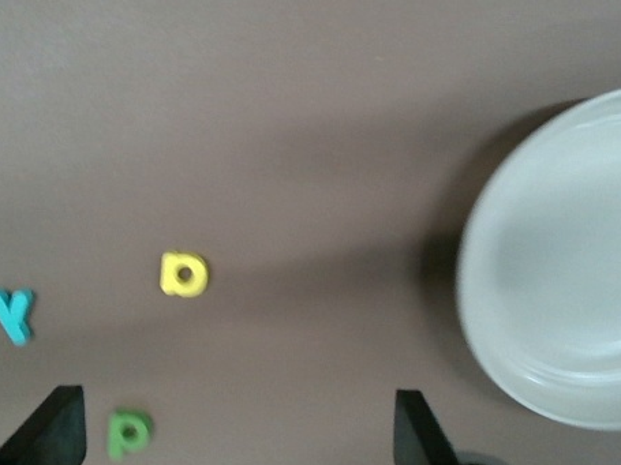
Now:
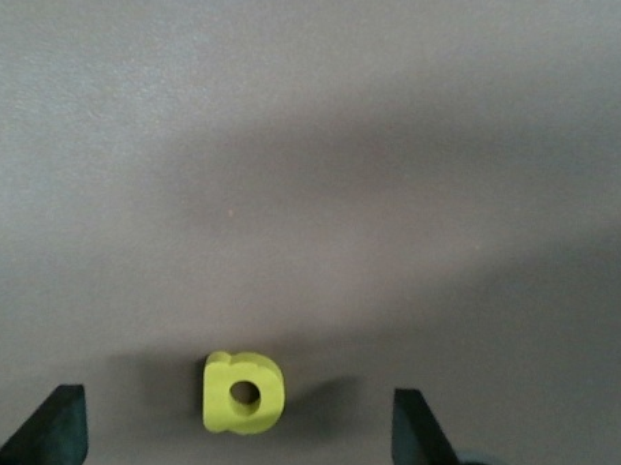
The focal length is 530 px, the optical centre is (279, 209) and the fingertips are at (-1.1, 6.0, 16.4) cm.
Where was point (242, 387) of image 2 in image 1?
[184, 270]
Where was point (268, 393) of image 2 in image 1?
[198, 273]
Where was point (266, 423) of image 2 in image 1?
[197, 290]
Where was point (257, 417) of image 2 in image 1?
[194, 287]
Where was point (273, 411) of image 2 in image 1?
[203, 283]
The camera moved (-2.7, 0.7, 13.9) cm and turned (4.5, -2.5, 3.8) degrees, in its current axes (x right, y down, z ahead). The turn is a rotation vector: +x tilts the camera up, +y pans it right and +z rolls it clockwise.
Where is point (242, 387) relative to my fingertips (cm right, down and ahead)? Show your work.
In image 1: (184, 270)
Lens distortion: small
Corrected for the turn = (184, 270) rotated by (-4.5, 2.5, -3.8) degrees = (212, 318)
Parallax in y = 318 − 387 = -69 px
Pixels from centre = 318 − 209 = 109 px
Depth = (focal length × move down − pixels from centre × move ahead) / parallax = (530 × 0.7 − 109 × 13.9) / (-69) = (371 − 1515.1) / (-69) = -1144.1 / (-69) = 16.6 cm
Right of the camera = (x − centre x) × depth / focal length = (242 − 279) × 16.6 / 530 = -1.2 cm
Down from the camera = (y − centre y) × depth / focal length = (387 − 209) × 16.6 / 530 = 5.6 cm
Offset = (right, down, depth) − fingertips = (-1.2, 5.6, 16.6) − (-1.1, 6.0, 16.4) = (-0.1, -0.4, 0.2) cm
If I closed now, would that point be between the fingertips? yes
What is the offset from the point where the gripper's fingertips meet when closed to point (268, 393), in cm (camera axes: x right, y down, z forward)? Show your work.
In image 1: (198, 273)
Lens distortion: small
Corrected for the turn = (198, 273) rotated by (-4.5, 2.5, -3.8) degrees = (226, 320)
Parallax in y = 320 − 393 = -73 px
Pixels from centre = 320 − 209 = 111 px
Depth = (focal length × move down − pixels from centre × move ahead) / parallax = (530 × 0.7 − 111 × 13.9) / (-73) = (371 − 1542.9) / (-73) = -1171.9 / (-73) = 16.1 cm
Right of the camera = (x − centre x) × depth / focal length = (268 − 279) × 16.1 / 530 = -0.3 cm
Down from the camera = (y − centre y) × depth / focal length = (393 − 209) × 16.1 / 530 = 5.6 cm
Offset = (right, down, depth) − fingertips = (-0.3, 5.6, 16.1) − (-1.1, 6.0, 16.4) = (0.8, -0.4, -0.3) cm
If I closed now, would that point be between the fingertips? yes
